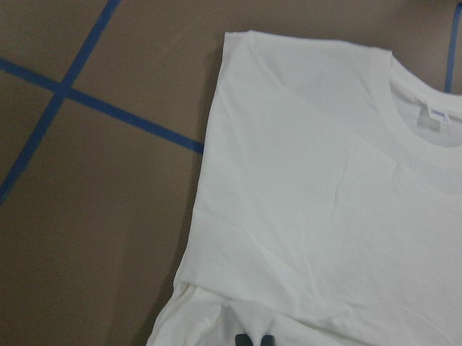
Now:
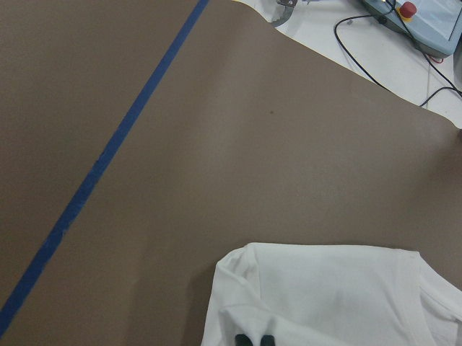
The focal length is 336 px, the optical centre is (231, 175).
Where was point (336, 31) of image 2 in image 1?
out of view
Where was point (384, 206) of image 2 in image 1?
[363, 17]
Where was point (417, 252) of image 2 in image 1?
[390, 51]
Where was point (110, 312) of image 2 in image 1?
[150, 64]
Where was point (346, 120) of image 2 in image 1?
out of view
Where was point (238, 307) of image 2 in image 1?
[242, 59]
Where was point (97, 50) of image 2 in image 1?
out of view
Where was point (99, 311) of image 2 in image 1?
[143, 63]
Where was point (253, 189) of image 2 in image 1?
out of view
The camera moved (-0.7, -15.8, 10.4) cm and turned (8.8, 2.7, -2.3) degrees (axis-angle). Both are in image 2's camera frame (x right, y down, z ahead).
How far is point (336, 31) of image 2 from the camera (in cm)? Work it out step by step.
Same point in image 1: out of view, so can't triangulate
Depth by eye ≈ 60.8 cm
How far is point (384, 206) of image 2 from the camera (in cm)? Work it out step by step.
Same point in image 1: (363, 17)
Lens distortion: small
With the camera's turn undone = (363, 17) rotated by (-8.8, -2.7, 2.3) degrees = (343, 83)
Disparity in y = 83 - 206 = -123 px
Pixels from centre = 83 - 175 = -92 px
Depth = (focal length * move down - pixels from centre * move ahead) / disparity = (336 * (-15.8) - (-92) * 10.4) / (-123) = (-5308.8 - (-956.8)) / (-123) = -4352 / (-123) = 35.4 cm
